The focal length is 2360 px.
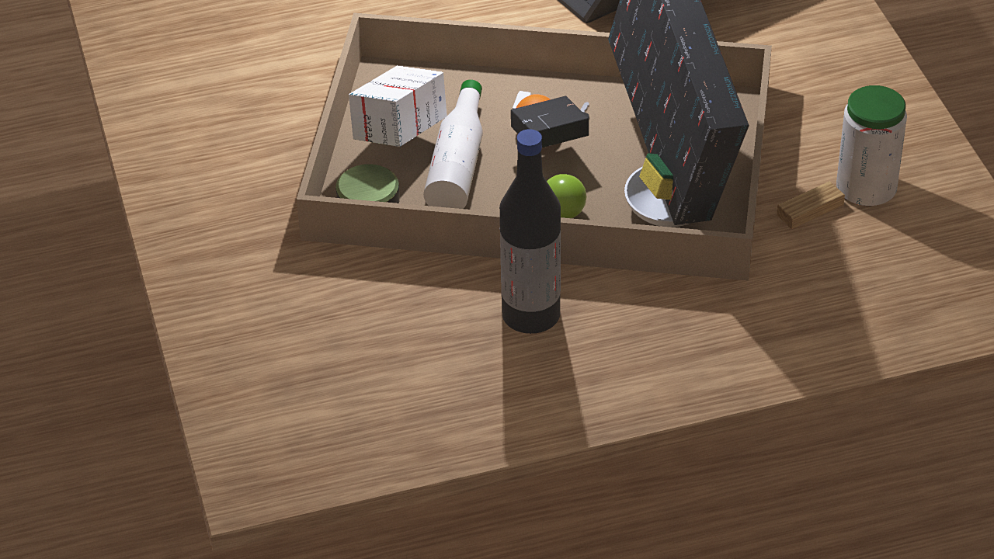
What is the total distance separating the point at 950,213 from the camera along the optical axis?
10.448 ft

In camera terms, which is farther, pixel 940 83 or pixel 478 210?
pixel 940 83

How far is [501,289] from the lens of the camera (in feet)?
9.958

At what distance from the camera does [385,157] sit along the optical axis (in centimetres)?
328.2

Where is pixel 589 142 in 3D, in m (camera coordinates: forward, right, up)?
(3.297, 0.130, 0.191)

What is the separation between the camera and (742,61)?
334.5cm

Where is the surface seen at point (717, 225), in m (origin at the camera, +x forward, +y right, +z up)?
(3.172, 0.297, 0.072)

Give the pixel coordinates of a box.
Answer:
(551, 120)

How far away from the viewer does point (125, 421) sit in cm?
395.1

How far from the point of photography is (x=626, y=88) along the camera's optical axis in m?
3.236

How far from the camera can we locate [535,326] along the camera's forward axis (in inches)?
119.23

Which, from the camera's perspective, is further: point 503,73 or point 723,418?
point 503,73

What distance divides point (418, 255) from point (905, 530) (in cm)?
106.3

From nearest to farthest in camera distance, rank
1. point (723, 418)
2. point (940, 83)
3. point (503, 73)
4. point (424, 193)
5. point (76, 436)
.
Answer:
1. point (723, 418)
2. point (424, 193)
3. point (503, 73)
4. point (76, 436)
5. point (940, 83)

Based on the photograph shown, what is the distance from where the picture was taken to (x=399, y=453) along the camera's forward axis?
289.5cm

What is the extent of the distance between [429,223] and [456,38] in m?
0.392

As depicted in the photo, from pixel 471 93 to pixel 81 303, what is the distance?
1136mm

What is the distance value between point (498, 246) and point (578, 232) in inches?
4.48
